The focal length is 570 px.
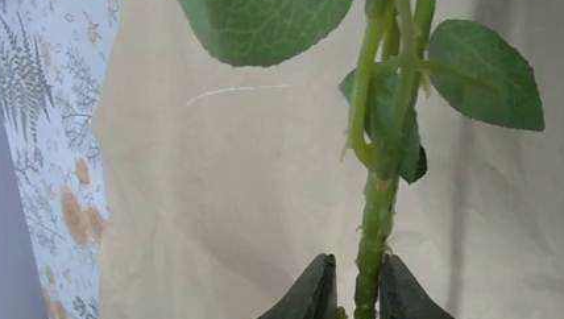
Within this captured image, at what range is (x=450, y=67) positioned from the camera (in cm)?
11.4

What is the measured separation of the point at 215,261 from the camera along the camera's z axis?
291 mm

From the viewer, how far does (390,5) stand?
0.362ft

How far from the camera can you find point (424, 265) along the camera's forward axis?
0.616 feet

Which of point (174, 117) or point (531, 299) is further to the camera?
point (174, 117)

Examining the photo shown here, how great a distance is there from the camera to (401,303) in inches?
4.07

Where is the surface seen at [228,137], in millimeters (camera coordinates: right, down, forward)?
(-23, -9, 260)

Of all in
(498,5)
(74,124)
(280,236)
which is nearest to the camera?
(498,5)

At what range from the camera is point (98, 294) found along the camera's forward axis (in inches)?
17.93

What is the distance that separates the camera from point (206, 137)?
0.897ft

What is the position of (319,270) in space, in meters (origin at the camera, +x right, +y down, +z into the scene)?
(0.009, 0.025, 0.129)

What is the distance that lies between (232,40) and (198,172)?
18.1 cm

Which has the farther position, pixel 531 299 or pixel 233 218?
pixel 233 218

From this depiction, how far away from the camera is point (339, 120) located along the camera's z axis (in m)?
0.204

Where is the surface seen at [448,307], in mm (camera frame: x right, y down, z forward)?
(56, 50, 184)

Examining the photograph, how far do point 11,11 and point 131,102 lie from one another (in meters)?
0.174

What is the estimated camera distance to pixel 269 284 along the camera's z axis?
26.0 centimetres

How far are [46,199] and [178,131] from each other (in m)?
0.243

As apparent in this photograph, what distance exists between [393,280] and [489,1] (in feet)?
0.266

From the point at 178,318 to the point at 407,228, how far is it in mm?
191

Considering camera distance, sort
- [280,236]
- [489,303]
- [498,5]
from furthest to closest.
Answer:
[280,236], [489,303], [498,5]

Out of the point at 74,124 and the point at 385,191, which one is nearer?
the point at 385,191

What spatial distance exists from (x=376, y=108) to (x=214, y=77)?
5.98 inches
